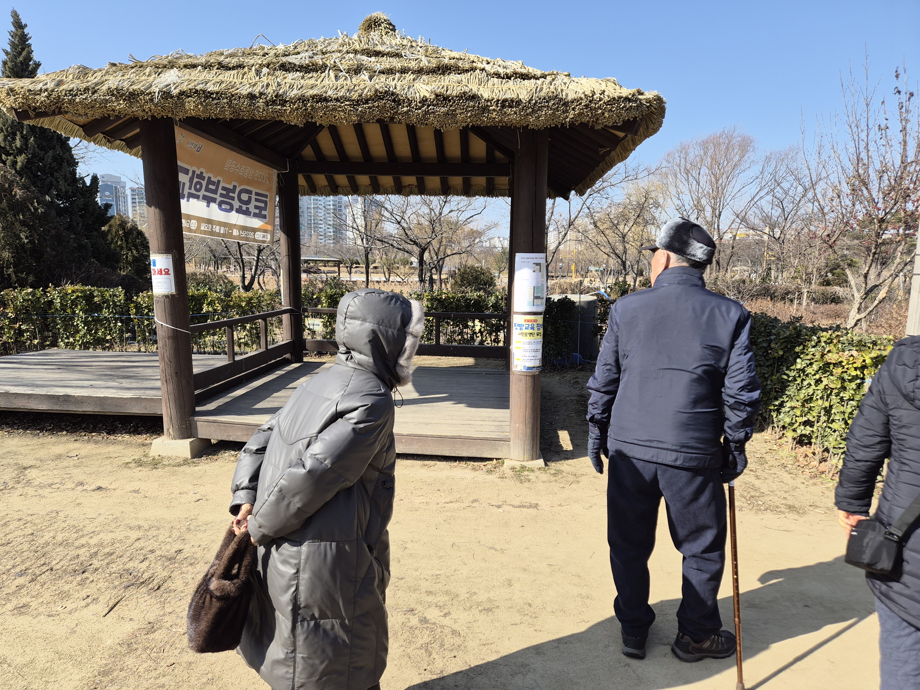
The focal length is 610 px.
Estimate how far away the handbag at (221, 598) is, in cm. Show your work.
Opposite edges: (229, 529), (202, 652)
Actual span ≈ 37.6 cm
Span in the image = sqrt((229 - 202)^2 + (652 - 529)^2) = 126 px
Distance from the camera = focal length * actual span / span in the image = 610 * 37.6 / 126 = 182.0 cm
